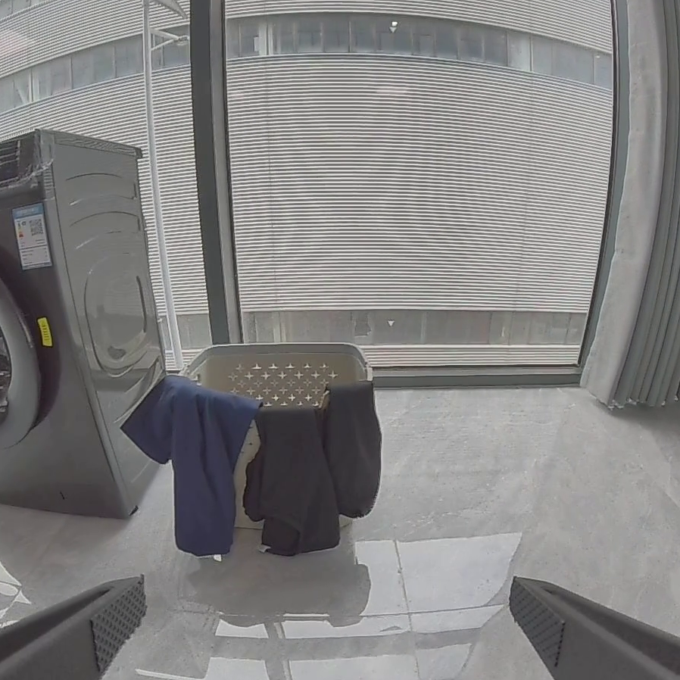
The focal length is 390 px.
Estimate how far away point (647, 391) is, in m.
1.205
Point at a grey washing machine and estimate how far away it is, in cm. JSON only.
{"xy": [10, 257], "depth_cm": 57.7}
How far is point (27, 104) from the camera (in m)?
1.046
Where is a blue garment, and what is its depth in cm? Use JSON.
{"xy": [192, 427], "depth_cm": 66.5}
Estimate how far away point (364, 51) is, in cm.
104.1
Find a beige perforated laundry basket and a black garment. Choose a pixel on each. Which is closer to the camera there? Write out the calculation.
Beige perforated laundry basket: at (279, 374), depth: about 93.1 cm
Black garment: at (349, 431), depth: about 67.5 cm
Depths: 67.5 < 93.1
Closer to the camera: black garment
